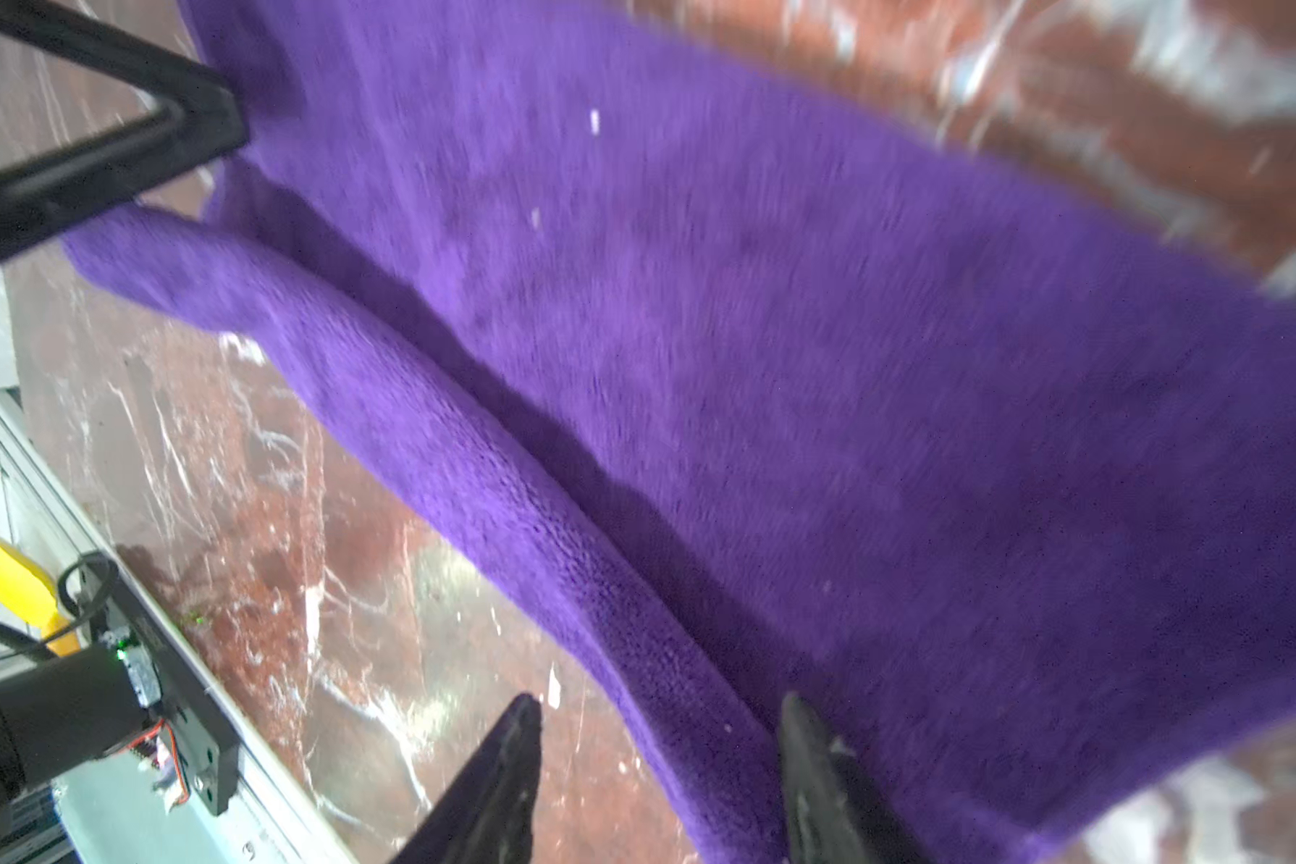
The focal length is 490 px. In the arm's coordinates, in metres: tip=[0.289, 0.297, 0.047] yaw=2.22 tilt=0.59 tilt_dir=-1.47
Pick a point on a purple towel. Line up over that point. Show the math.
Purple towel: at (838, 426)
Where the gripper would land: (675, 682)
Error right in the picture ~ 0.028 m
Error up in the picture ~ 0.052 m
Picture right, in the arm's axes = (cos(yaw), sin(yaw)) = (cos(2.22), sin(2.22)) = (-0.605, 0.797)
Picture up, in the arm's axes = (-sin(yaw), cos(yaw)) = (-0.797, -0.605)
Move = error right * picture right + error up * picture up = 0.028 * (-0.605, 0.797) + 0.052 * (-0.797, -0.605) = (-0.058, -0.009) m
Goal = tip + move = (0.289, 0.297) + (-0.058, -0.009) = (0.231, 0.288) m
Distance to move = sqrt((-0.058)**2 + (-0.009)**2) = 0.059 m
Already lined up (within 0.02 m)? 0.059 >= 0.02, so no
